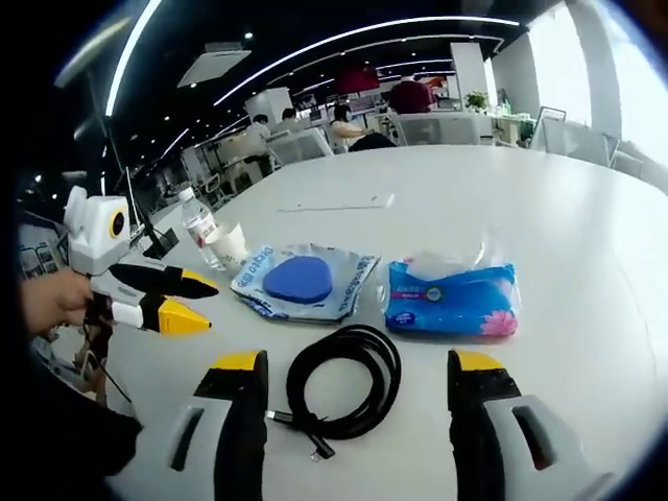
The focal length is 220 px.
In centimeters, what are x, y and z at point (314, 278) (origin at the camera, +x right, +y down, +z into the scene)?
(-5.1, 3.1, 29.2)

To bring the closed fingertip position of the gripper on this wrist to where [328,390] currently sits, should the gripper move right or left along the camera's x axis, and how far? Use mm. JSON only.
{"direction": "left", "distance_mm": 34}

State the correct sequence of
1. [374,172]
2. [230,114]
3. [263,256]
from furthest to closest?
[230,114] → [374,172] → [263,256]

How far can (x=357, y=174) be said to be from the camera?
666mm

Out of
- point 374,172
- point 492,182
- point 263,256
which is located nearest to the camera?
point 263,256

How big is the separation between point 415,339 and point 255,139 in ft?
12.35

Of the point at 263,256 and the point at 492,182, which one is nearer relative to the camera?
the point at 263,256

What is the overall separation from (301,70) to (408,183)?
548.8 centimetres

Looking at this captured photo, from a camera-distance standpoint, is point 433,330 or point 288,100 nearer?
point 433,330

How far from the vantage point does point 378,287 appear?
272mm

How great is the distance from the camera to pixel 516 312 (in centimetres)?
17.1

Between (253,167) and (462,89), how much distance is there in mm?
4624

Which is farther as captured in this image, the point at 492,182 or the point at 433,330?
the point at 492,182

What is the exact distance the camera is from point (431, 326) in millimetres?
191

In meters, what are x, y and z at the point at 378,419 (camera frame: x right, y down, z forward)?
(0.021, 0.136, 0.144)

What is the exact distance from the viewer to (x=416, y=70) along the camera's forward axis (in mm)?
3452

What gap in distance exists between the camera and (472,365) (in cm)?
8.1

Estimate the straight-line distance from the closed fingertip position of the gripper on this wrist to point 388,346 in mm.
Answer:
79

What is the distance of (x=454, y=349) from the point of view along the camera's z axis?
182 millimetres

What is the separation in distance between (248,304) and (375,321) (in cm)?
19.1

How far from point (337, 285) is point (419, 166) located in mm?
514

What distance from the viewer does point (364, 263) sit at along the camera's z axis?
281mm

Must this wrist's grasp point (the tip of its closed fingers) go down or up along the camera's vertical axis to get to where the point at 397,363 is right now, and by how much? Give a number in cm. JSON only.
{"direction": "down", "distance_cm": 4.3}

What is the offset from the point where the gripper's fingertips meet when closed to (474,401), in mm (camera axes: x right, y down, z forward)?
(33, -2, -70)

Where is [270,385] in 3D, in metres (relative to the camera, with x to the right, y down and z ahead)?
(-0.086, 0.137, 0.189)

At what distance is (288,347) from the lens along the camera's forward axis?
227 millimetres

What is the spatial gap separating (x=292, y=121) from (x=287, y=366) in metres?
3.41
